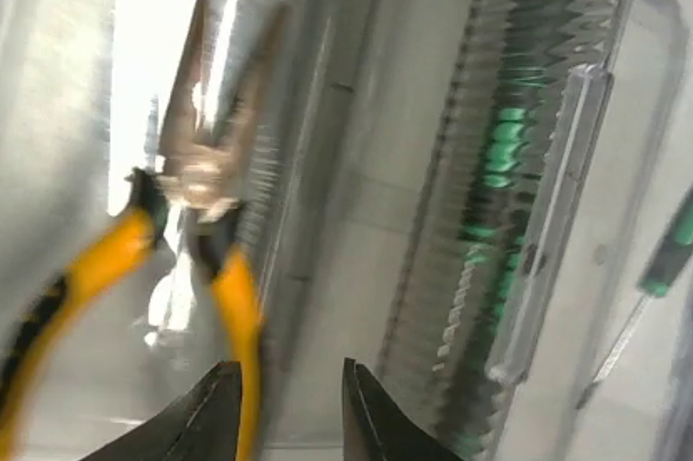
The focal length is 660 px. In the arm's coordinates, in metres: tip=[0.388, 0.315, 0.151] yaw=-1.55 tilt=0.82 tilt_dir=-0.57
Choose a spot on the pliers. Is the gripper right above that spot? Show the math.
Pliers: at (204, 146)
Going straight down, the gripper lands at: (131, 279)
Error right in the picture: about 0.006 m
Error up in the picture: about 0.051 m
Picture right, in the arm's axes = (cos(yaw), sin(yaw)) = (cos(-1.55), sin(-1.55)) = (0.021, -1.000)
Picture up, in the arm's axes = (-sin(yaw), cos(yaw)) = (1.000, 0.021)
Move = error right * picture right + error up * picture up = 0.006 * (0.021, -1.000) + 0.051 * (1.000, 0.021) = (0.051, -0.005) m
Goal = tip + move = (0.388, 0.315) + (0.051, -0.005) = (0.439, 0.310) m
Distance to move = sqrt(0.051^2 + (-0.005)^2) = 0.051 m
Lined up (within 0.02 m)? 0.051 >= 0.02, so no
